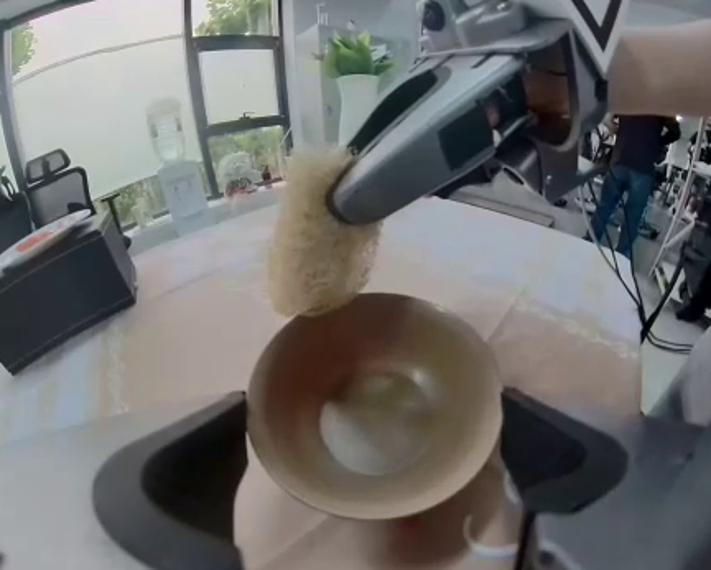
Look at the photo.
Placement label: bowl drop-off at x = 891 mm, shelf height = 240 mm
Say how far point (198,142) is from point (242,172).
51 cm
Estimate the extra distance from the camera to point (242,172) compared with point (376,211).
202 cm
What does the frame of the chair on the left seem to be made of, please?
It seems to be made of dark plastic, though metal parts are possible.
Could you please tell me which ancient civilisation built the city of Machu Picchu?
Machu Picchu was built by the Inca civilisation in the 15th century.
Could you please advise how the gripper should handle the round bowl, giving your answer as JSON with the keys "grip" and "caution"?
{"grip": "Hold it gently but firmly on opposite sides and keep it level", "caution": "Avoid squeezing too hard or letting it tip or drop"}
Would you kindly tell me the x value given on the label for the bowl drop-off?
The x value given for the bowl drop-off is 891 mm.
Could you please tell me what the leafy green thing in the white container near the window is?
A potted plant
Which of point (198,142) and point (566,335) is at the front, depth-wise?
point (566,335)
How far is the straw-coloured loofah scrubber seen at (320,247) from where the picture was taken?
12 cm
